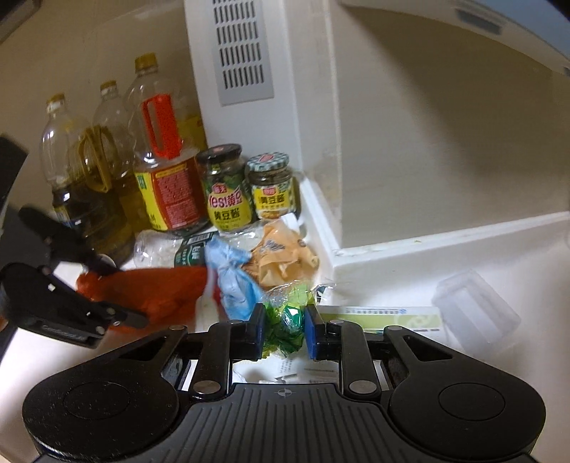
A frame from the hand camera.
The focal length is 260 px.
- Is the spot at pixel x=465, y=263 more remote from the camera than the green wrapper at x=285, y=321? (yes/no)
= Yes.
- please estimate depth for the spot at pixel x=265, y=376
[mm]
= 202
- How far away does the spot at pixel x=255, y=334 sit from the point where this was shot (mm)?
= 93
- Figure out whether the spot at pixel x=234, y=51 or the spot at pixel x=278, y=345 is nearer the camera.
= spot at pixel x=278, y=345
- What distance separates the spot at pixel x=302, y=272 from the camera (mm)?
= 275
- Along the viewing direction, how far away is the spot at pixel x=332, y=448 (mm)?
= 38
